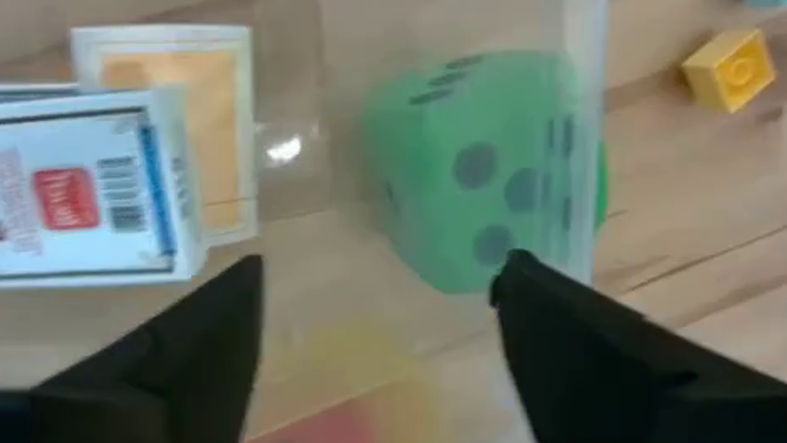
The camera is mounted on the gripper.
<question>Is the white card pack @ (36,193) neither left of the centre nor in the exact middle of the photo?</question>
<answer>no</answer>
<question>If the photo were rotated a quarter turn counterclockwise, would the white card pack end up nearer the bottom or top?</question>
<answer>bottom</answer>
